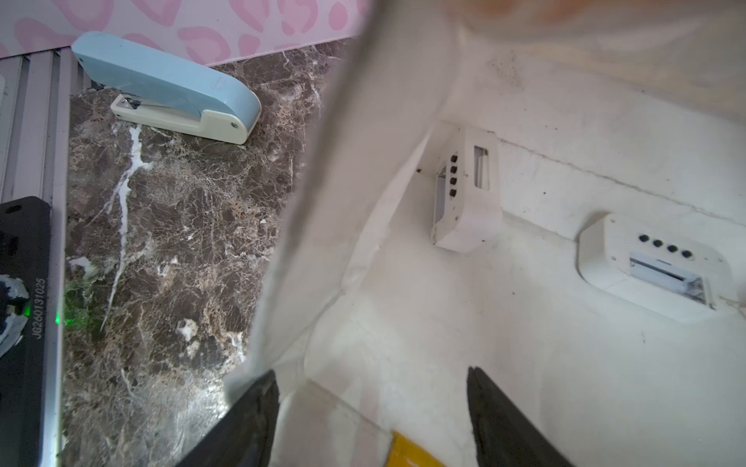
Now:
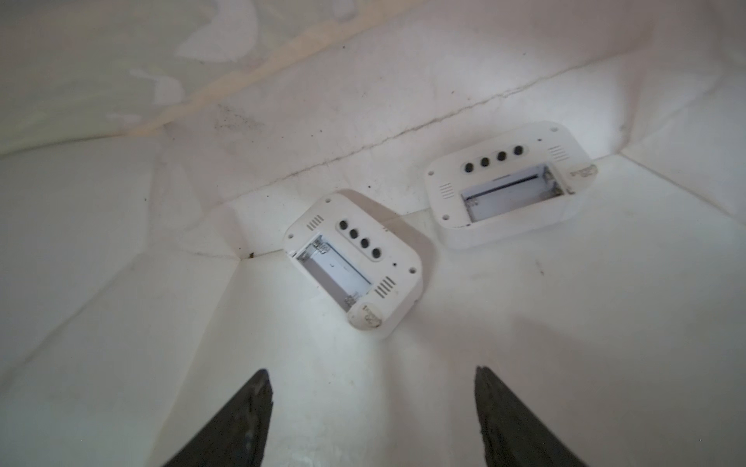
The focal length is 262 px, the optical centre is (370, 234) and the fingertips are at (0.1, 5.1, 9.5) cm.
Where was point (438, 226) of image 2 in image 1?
[595, 258]
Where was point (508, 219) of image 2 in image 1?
[655, 292]
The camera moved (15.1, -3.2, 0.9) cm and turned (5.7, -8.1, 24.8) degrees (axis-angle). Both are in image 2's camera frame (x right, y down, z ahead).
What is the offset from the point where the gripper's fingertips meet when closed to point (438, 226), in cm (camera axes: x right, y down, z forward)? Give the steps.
In image 1: (595, 258)
Lens distortion: small
Without the rotation = (595, 258) rotated by (-5.7, 8.1, -24.8) degrees = (659, 169)
Shift in x = 659 - 438 = 221 px
Pixels from centre = 659 - 370 = 289 px
Depth = (focal length × move right - pixels from centre × move ahead) / shift = (262 × 15.1 - 289 × 0.9) / 221 = (3956.2 - 260.1) / 221 = 3696.1 / 221 = 16.7 cm
Right of the camera = (x - centre x) × depth / focal length = (438 - 370) × 16.7 / 262 = 4.3 cm
Down from the camera = (y - centre y) × depth / focal length = (226 - 234) × 16.7 / 262 = -0.5 cm
Offset = (right, down, depth) - fingertips = (4.3, -0.5, 16.7) - (0.1, 5.1, 9.5) = (4.2, -5.6, 7.2) cm
Would the fingertips close on that exact spot? no
